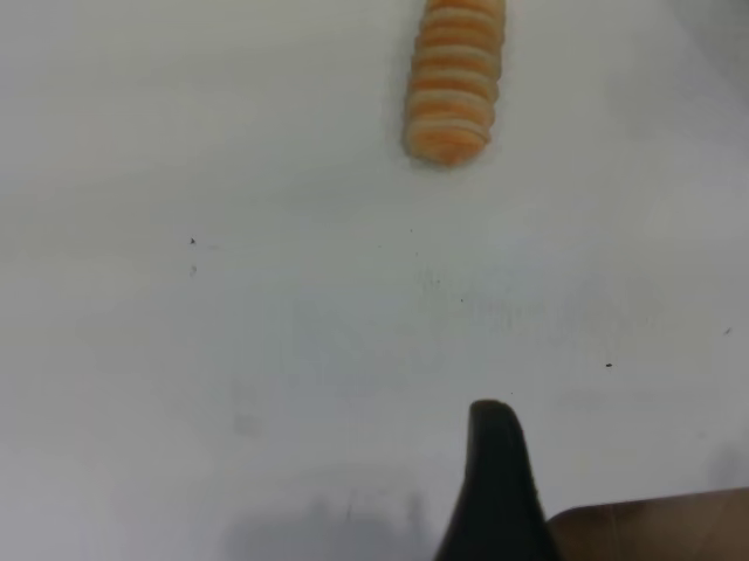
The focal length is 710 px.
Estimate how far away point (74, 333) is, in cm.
49.0
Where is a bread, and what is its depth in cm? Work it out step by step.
Pixel: (457, 63)
Opposite edges: (410, 75), (496, 85)
Span in pixels = √((496 − 410)² + (85 − 75)²) = 87 px
Physical span ≈ 6.1 cm
Distance = focal length × physical span ÷ span in pixels = 710 × 6.1 ÷ 87 = 49.8 cm
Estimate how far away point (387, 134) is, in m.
0.535
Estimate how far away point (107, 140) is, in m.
0.529
